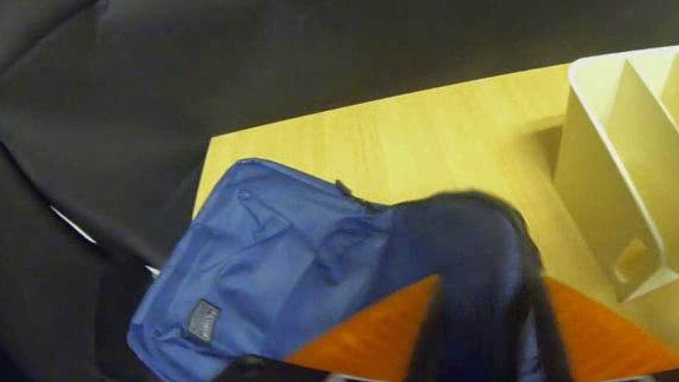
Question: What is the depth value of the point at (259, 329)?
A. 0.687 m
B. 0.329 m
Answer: B

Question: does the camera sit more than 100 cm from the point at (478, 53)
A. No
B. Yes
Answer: A

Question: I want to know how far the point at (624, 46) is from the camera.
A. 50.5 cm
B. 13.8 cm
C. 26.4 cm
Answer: A

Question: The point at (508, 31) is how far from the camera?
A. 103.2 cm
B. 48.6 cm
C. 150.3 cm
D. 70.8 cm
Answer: B

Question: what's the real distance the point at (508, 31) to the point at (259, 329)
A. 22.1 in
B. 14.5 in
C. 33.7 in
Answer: A

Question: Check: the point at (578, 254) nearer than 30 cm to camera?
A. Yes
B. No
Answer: B

